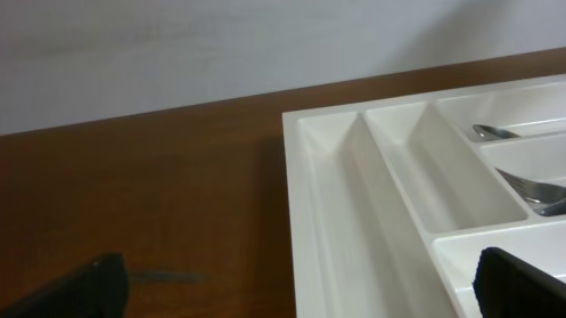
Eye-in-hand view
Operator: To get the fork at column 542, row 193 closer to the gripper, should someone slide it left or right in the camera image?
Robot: left
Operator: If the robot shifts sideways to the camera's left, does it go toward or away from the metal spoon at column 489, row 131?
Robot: away from
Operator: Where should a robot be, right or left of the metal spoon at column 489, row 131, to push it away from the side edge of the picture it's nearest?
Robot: right
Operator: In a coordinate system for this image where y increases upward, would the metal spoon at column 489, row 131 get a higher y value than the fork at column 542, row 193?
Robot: yes
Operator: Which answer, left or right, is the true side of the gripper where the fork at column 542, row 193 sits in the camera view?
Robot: right
